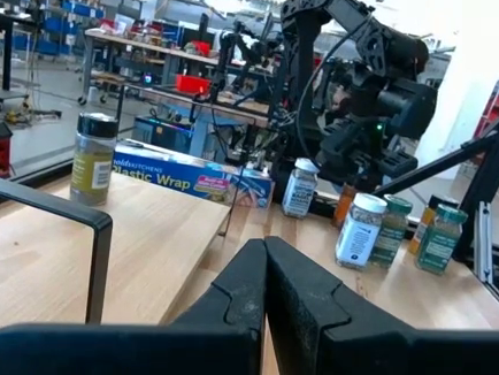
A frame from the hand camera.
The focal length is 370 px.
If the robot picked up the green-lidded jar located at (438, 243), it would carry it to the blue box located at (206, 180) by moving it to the left in the frame.
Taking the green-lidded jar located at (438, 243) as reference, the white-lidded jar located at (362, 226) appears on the left side in the photo.
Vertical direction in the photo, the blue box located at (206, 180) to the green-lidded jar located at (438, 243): down.
